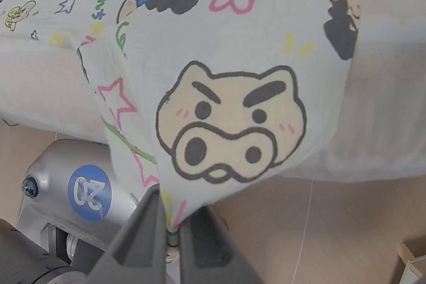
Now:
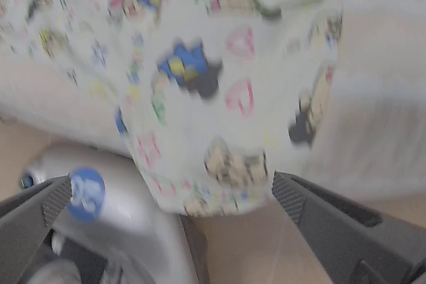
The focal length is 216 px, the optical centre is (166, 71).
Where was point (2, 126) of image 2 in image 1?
[8, 132]
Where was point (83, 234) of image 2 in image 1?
[94, 236]
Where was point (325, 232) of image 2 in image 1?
on the gripper
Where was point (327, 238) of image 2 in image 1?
on the gripper
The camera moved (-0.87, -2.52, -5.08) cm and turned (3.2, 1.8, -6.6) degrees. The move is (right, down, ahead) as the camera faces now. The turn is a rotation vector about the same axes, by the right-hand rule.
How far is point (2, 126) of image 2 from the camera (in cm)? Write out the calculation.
Same point in image 1: (8, 132)
Lens distortion: too large to triangulate
Depth: about 89.6 cm
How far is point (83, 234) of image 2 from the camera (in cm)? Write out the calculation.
Same point in image 1: (94, 236)
Lens distortion: too large to triangulate
Depth: about 33.5 cm
